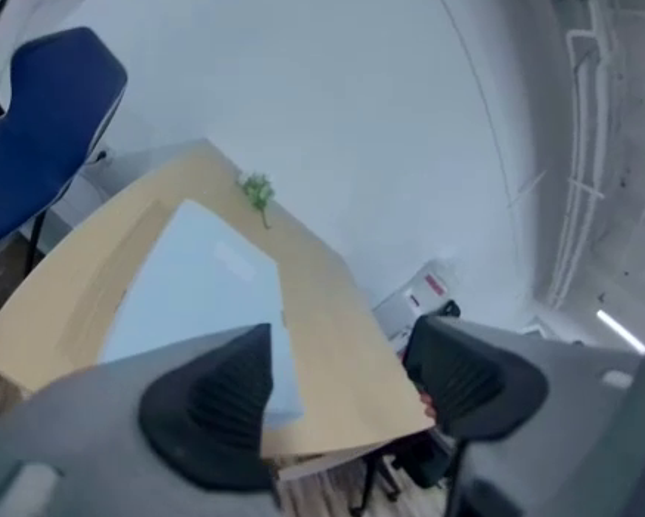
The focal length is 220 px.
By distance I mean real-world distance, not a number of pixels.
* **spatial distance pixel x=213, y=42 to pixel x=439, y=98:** 1.207 m.
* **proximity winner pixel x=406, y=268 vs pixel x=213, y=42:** Pixel x=213, y=42.
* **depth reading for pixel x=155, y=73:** 0.612 m.
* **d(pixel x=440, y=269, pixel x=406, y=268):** 0.338 m.
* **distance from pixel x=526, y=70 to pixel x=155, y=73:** 2.417 m.
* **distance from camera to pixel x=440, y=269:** 1.803 m.
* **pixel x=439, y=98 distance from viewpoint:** 0.968 m.
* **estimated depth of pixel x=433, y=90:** 0.934 m.
